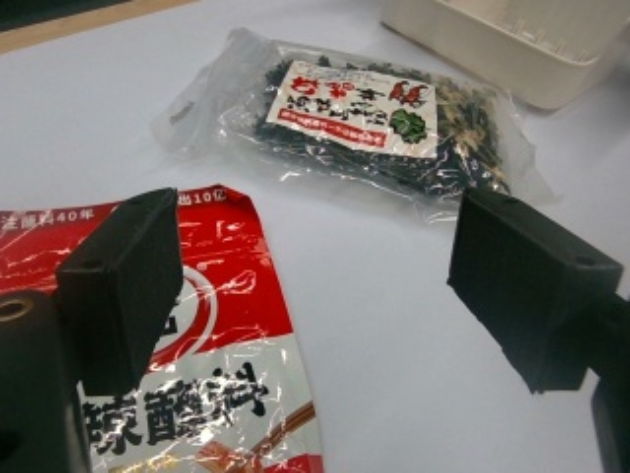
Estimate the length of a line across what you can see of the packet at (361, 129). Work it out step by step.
Actual size ≈ 27.9 cm
Endpoints: (188, 87), (536, 172)
Size in pixels = sqrt((536 - 188)^2 + (172 - 87)^2) = 358 px
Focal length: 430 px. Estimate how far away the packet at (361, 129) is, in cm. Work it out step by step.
Distance = focal length * actual size / size in pixels = 430 * 27.9 / 358 = 33.5 cm
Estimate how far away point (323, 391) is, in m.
0.208
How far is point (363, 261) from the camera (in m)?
0.261
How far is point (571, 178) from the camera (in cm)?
33.6
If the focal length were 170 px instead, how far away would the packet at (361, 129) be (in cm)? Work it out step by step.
Distance = focal length * actual size / size in pixels = 170 * 27.9 / 358 = 13.2 cm
